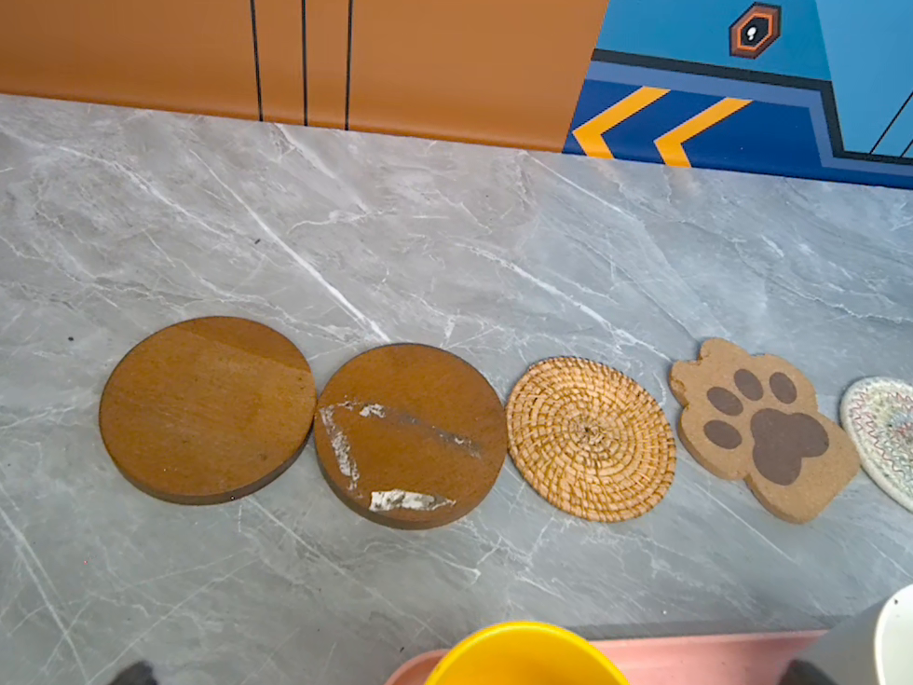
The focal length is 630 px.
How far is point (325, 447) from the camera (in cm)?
33.5
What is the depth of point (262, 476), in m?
0.320
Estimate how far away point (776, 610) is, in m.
0.339
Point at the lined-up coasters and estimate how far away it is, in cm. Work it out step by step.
Location: (589, 437)
Edge pixels: (517, 382), (663, 499)
Size in pixels = √((663 − 517)² + (499 − 382)²) = 187 px
Real size ≈ 10.7 cm
Depth = focal length × real size ÷ size in pixels = 630 × 10.7 ÷ 187 = 36.0 cm
